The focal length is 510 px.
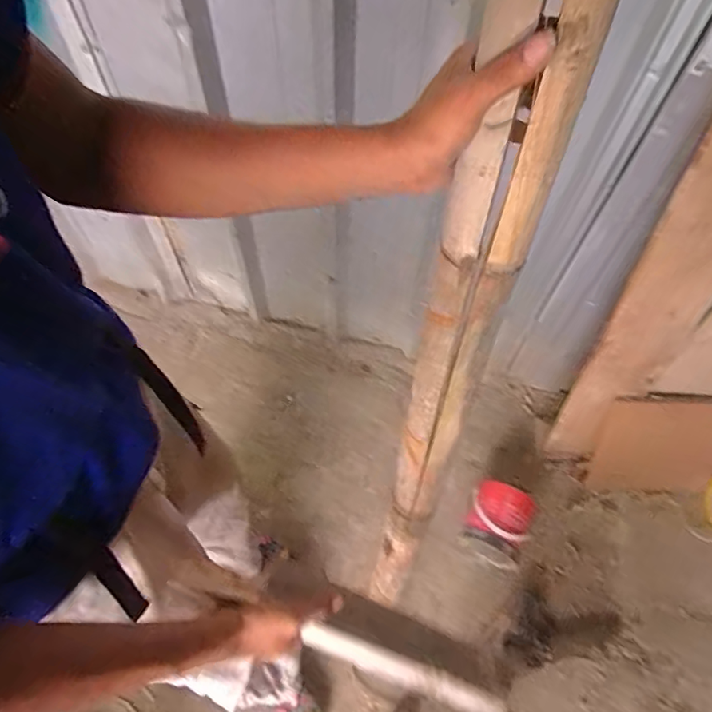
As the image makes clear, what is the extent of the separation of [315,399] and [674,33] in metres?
1.14

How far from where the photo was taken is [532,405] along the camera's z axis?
147.5cm

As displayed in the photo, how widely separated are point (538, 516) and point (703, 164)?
2.913ft

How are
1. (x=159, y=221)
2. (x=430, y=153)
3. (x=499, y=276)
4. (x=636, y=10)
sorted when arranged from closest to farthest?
(x=430, y=153), (x=499, y=276), (x=636, y=10), (x=159, y=221)

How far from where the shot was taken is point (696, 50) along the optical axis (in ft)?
2.31

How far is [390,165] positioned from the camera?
1.146 feet

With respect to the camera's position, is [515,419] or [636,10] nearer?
[636,10]

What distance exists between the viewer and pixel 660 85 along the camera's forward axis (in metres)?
0.77

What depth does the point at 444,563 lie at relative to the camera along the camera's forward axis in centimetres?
126.1

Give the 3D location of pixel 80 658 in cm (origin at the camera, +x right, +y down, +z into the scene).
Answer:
(-21.9, 24.2, 41.7)

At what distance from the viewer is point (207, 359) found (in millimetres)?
1535

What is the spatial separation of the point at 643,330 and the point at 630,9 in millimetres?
559

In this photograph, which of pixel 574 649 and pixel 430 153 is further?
pixel 574 649

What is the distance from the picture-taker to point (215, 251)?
137.2 cm

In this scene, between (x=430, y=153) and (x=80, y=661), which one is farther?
(x=80, y=661)

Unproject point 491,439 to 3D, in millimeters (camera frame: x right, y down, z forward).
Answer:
(384, 233, 1399)

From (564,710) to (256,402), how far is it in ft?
3.51

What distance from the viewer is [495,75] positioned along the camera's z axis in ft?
0.94

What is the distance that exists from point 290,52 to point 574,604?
4.335ft

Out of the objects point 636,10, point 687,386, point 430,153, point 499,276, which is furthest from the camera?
point 687,386

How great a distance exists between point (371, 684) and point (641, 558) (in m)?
0.73

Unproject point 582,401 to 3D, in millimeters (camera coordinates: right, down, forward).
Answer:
(545, 109, 1180)

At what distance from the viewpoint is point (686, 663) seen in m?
1.11
